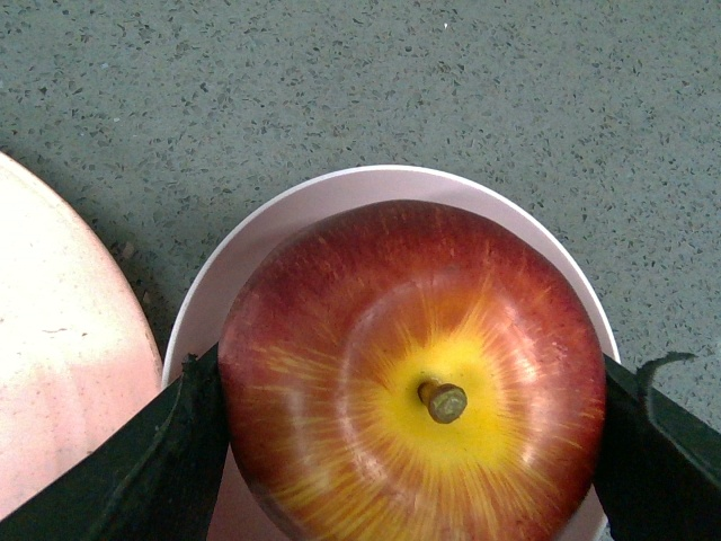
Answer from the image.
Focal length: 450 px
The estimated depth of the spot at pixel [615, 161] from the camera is 0.204 metres.
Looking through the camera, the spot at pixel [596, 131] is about 0.206 metres away.
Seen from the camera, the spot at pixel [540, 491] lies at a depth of 0.075 metres.
